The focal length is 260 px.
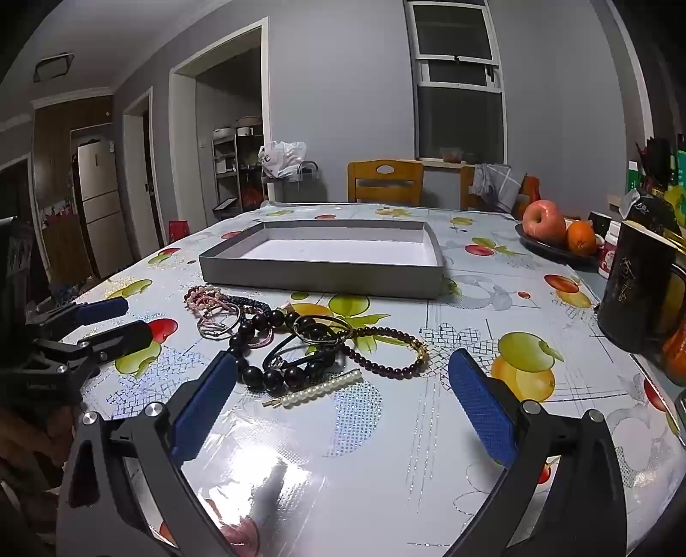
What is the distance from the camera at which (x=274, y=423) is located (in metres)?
0.137

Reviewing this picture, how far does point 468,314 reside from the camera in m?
0.234

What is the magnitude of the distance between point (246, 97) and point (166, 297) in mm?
3296

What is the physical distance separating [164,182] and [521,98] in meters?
2.952

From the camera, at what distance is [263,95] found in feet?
4.592

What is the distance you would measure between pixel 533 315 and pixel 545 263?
0.196 m

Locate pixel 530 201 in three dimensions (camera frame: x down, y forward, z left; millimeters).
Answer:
(-385, 985, -917)

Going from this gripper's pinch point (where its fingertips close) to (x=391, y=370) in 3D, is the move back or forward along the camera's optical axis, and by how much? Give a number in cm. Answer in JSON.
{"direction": "forward", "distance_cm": 4.1}

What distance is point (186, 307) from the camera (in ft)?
0.876

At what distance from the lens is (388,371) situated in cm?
17.1

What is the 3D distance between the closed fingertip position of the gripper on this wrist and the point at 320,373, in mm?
48

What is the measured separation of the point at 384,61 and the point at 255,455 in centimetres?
167.5

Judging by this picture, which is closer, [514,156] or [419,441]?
[419,441]

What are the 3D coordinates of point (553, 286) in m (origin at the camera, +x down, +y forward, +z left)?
(0.008, 0.270, -0.287)

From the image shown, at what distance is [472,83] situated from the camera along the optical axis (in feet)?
3.473

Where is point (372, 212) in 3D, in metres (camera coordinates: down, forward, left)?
(-0.180, 0.675, -0.086)

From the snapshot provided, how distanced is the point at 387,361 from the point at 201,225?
2.770 m

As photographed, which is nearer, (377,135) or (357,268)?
(357,268)

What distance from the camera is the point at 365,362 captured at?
0.594 ft

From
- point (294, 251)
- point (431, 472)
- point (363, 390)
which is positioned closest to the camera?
point (431, 472)

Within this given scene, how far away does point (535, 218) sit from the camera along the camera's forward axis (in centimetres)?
36.9

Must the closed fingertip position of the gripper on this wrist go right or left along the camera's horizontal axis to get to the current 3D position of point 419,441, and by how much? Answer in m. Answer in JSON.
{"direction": "right", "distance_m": 0.043}

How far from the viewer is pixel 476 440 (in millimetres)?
115

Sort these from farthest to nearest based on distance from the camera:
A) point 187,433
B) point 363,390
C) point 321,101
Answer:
point 321,101 → point 363,390 → point 187,433

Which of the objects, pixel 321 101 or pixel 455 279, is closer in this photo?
pixel 455 279

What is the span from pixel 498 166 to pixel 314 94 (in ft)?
3.697

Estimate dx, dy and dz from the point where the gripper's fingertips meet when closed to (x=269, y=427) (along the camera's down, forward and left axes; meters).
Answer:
(0.050, 0.005, 0.043)
